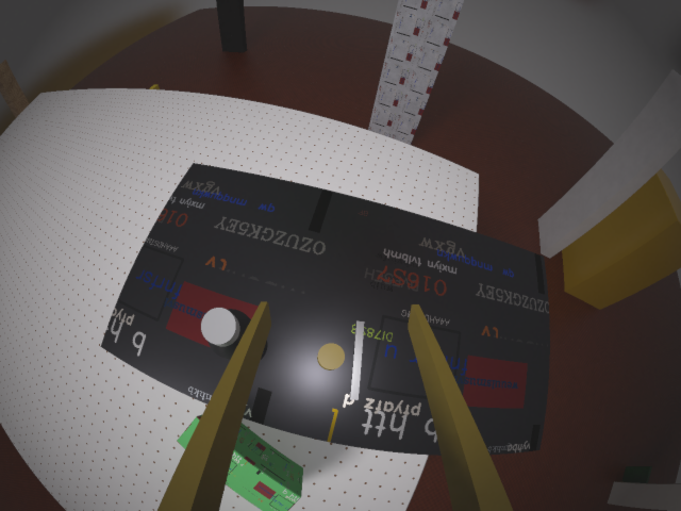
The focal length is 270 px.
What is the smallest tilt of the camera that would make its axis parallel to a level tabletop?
approx. 63°

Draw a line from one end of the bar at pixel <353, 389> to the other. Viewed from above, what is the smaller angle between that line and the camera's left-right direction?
approx. 85°

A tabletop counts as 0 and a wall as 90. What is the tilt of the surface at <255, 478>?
approx. 0°

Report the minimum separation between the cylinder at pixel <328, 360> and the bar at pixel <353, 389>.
approx. 0.5 in

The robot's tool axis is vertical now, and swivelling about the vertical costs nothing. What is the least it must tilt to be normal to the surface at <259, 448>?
approx. 90°

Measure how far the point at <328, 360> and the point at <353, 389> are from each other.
approx. 1.9 in

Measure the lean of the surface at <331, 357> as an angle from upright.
approx. 90°

